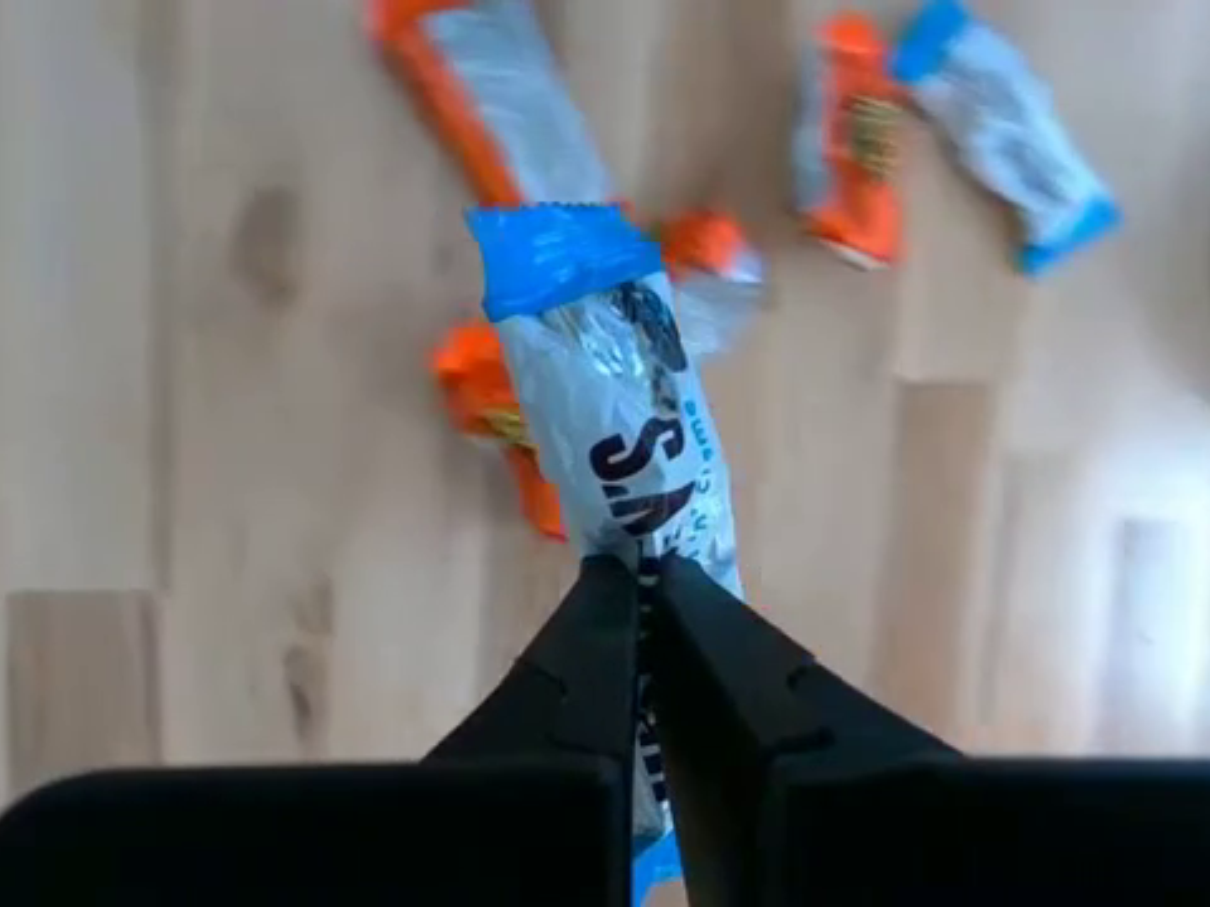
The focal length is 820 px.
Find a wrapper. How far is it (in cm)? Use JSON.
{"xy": [981, 96], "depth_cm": 25.0}
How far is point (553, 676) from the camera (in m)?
0.072
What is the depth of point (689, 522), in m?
0.106
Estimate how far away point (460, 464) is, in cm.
24.5
